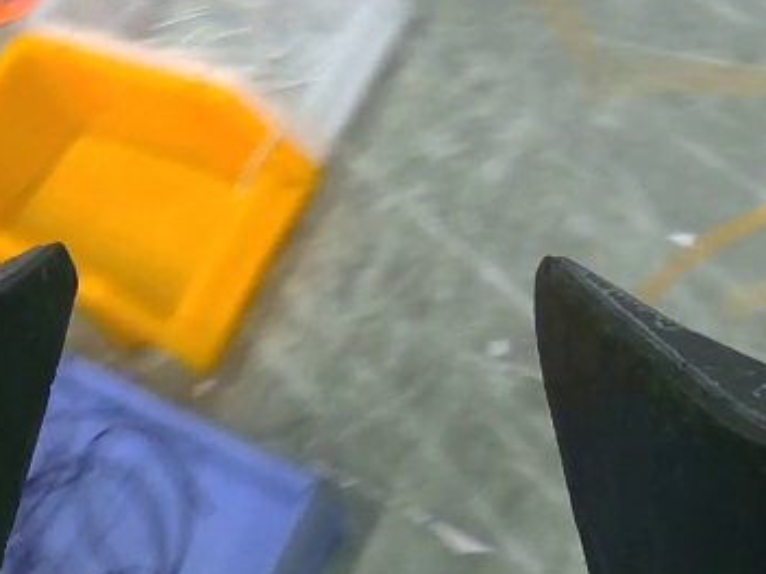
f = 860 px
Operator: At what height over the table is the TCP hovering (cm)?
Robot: 25.4 cm
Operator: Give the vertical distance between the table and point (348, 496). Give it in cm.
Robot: 0.0 cm
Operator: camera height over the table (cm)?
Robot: 38.4 cm
